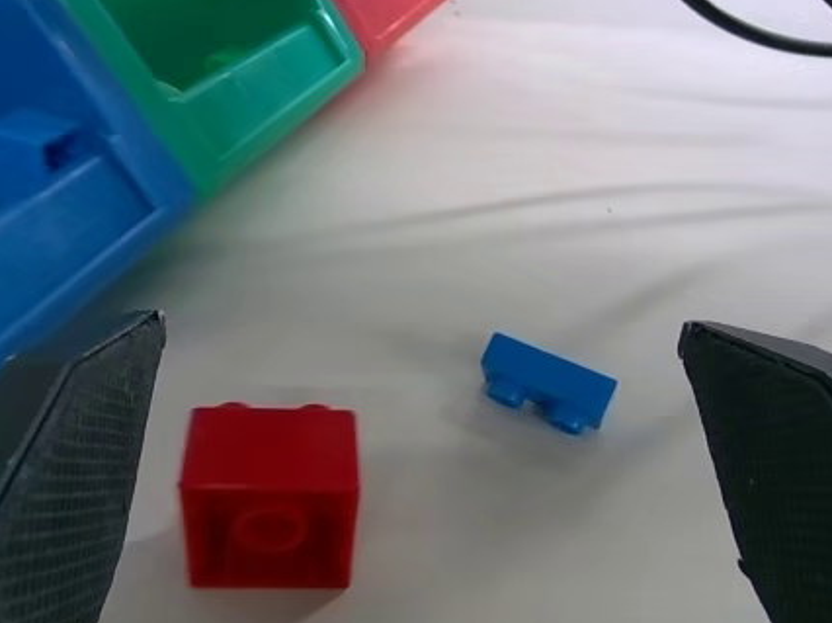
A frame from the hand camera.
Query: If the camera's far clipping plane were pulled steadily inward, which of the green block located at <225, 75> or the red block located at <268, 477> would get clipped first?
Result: the green block
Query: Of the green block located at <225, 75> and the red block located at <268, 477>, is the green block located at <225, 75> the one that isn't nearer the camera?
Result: yes
